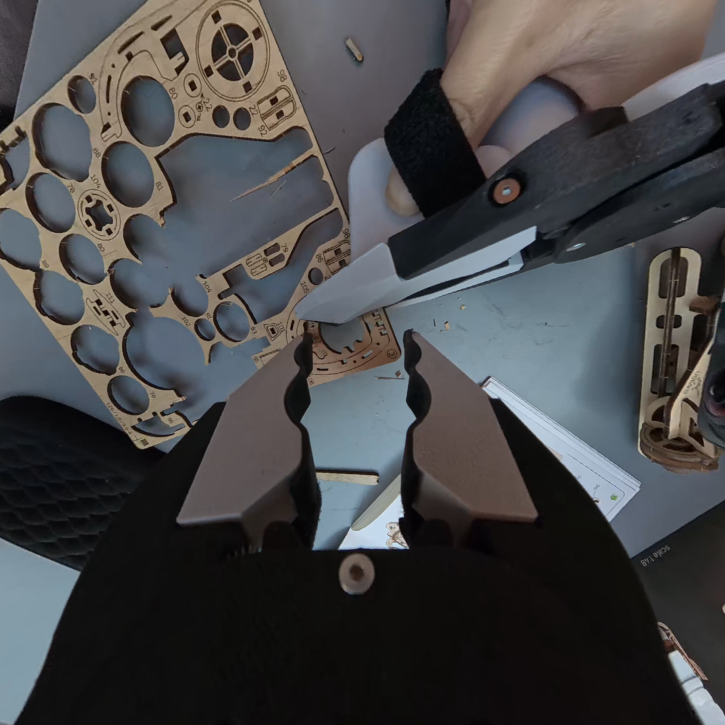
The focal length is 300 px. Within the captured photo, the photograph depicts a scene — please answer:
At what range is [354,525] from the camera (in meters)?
0.23

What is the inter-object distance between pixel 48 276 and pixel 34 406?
83mm

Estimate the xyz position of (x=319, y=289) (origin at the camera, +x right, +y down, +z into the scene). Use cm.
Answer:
(-1.8, -3.0, 12.7)

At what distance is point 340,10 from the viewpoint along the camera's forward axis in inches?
4.97

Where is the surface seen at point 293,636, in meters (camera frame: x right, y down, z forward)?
(-0.010, 0.039, 0.044)

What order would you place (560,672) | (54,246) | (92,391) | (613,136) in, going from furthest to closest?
(92,391), (54,246), (613,136), (560,672)

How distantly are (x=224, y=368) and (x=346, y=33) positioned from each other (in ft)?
0.57

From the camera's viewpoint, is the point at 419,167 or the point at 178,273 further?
the point at 178,273

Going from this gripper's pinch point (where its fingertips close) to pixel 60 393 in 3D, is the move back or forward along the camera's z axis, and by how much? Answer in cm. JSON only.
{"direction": "forward", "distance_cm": 4.1}

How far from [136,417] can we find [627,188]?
249 mm

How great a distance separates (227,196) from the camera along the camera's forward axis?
0.15 m

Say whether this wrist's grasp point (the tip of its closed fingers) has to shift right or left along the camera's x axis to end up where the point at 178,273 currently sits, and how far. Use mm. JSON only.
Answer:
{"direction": "left", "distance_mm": 99}

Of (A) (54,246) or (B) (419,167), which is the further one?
(A) (54,246)

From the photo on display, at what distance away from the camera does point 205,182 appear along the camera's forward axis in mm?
150

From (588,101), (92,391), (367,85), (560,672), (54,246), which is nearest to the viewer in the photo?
(560,672)

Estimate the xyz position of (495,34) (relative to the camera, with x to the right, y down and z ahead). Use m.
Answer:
(0.034, -0.083, 0.077)

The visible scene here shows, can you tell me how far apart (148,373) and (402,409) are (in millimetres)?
160

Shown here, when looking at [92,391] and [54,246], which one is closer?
[54,246]

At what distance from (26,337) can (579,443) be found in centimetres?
34.9

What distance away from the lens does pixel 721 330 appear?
0.319ft

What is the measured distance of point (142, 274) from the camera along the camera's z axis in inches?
6.55

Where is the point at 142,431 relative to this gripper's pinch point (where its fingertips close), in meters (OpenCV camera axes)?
(-0.142, 0.058, 0.046)

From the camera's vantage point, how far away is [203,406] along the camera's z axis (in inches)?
7.74

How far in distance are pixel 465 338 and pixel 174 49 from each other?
0.19 m

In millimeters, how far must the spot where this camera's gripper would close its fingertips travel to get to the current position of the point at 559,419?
144

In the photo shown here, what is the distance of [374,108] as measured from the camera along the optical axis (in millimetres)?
138

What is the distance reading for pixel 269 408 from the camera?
9.0 cm
